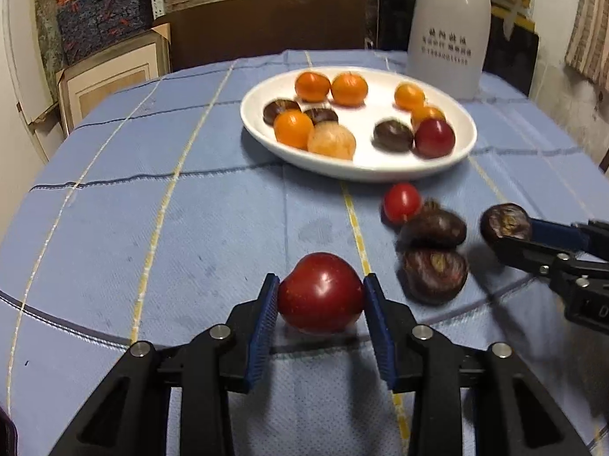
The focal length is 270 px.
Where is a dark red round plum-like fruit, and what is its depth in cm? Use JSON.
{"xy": [320, 293], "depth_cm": 10.6}
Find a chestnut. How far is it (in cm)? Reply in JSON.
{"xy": [504, 222], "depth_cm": 15.0}
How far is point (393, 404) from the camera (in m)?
0.115
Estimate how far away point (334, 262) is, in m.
0.117
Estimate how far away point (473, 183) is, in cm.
23.9
